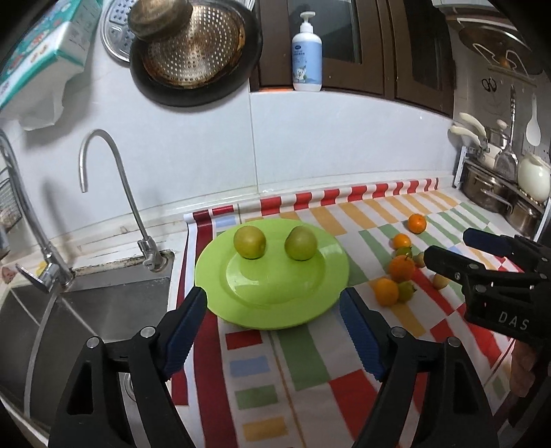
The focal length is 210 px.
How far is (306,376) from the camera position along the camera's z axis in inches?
7.01

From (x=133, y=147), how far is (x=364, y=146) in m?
0.490

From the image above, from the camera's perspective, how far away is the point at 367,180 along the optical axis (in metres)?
0.472

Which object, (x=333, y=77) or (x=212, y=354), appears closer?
(x=212, y=354)

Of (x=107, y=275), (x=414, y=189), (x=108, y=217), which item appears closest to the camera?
(x=107, y=275)

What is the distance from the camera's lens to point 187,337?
7.4 cm

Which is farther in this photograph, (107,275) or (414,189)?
(414,189)

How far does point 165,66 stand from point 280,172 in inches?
11.88

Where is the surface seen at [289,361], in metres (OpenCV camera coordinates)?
(0.017, 0.134, 0.194)

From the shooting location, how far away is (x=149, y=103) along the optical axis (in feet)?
0.897

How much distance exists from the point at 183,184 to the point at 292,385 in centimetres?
37.9

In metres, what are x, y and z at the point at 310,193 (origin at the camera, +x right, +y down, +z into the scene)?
(0.079, -0.086, 0.433)

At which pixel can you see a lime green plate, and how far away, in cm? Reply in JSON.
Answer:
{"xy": [272, 303], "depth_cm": 25.5}

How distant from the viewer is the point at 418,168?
503mm

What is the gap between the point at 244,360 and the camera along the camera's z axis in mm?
196

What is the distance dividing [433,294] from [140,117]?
0.563 meters

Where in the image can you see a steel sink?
(86, 310)

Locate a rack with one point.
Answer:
(498, 172)

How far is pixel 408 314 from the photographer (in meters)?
0.222

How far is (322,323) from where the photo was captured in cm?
23.1
